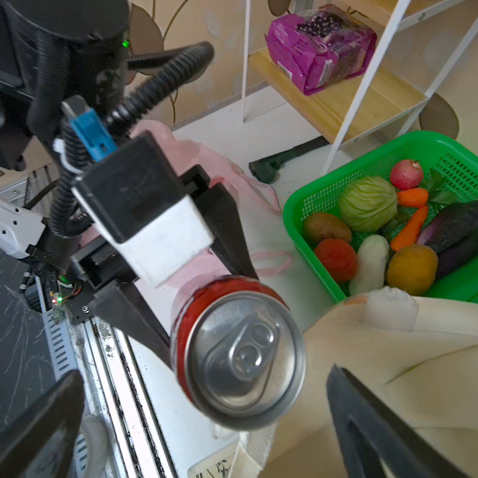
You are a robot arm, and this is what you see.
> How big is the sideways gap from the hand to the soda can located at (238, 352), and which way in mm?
15mm to the right
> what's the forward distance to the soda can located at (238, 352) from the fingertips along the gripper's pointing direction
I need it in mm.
19mm
